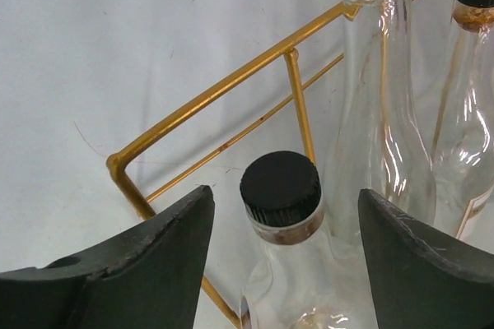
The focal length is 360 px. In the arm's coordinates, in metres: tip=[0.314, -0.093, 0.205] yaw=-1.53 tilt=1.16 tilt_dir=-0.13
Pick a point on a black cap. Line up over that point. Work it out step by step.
Black cap: pixel (279, 184)
Spot straight below the gripper: (282, 196)
Offset right in the image ~ -0.011 m
Offset up in the image ~ -0.001 m
Image right, in the arm's axes = (cos(yaw), sin(yaw)) = (cos(-1.53), sin(-1.53)) = (0.041, -0.999)
Image up, in the arm's axes = (-sin(yaw), cos(yaw)) = (0.999, 0.041)
Move = offset right * image right + offset up * image up = -0.011 * (0.041, -0.999) + (-0.001) * (0.999, 0.041) = (-0.001, 0.011) m
New position = tip + move = (0.314, -0.093) + (-0.001, 0.011) = (0.313, -0.082) m
Distance to move = sqrt((-0.001)**2 + 0.011**2) = 0.011 m
Lined up before the move (within 0.02 m)? 0.011 < 0.02, so yes
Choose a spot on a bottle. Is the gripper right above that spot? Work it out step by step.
Bottle: pixel (306, 272)
Spot straight below the gripper: (282, 196)
Offset right in the image ~ 0.017 m
Offset up in the image ~ -0.033 m
Image right, in the arm's axes = (cos(yaw), sin(yaw)) = (cos(-1.53), sin(-1.53)) = (0.041, -0.999)
Image up, in the arm's axes = (-sin(yaw), cos(yaw)) = (0.999, 0.041)
Move = offset right * image right + offset up * image up = 0.017 * (0.041, -0.999) + (-0.033) * (0.999, 0.041) = (-0.032, -0.018) m
New position = tip + move = (0.314, -0.093) + (-0.032, -0.018) = (0.282, -0.111) m
Distance to move = sqrt((-0.032)**2 + (-0.018)**2) = 0.037 m
Lined up (within 0.02 m)? 0.037 >= 0.02, so no
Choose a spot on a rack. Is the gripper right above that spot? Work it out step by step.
Rack: pixel (284, 50)
Spot straight below the gripper: (282, 196)
Offset right in the image ~ -0.004 m
Offset up in the image ~ 0.059 m
Image right, in the arm's axes = (cos(yaw), sin(yaw)) = (cos(-1.53), sin(-1.53)) = (0.041, -0.999)
Image up, in the arm's axes = (-sin(yaw), cos(yaw)) = (0.999, 0.041)
Move = offset right * image right + offset up * image up = -0.004 * (0.041, -0.999) + 0.059 * (0.999, 0.041) = (0.059, 0.006) m
New position = tip + move = (0.314, -0.093) + (0.059, 0.006) = (0.373, -0.087) m
Distance to move = sqrt(0.059**2 + 0.006**2) = 0.059 m
Lined up (within 0.02 m)? 0.059 >= 0.02, so no
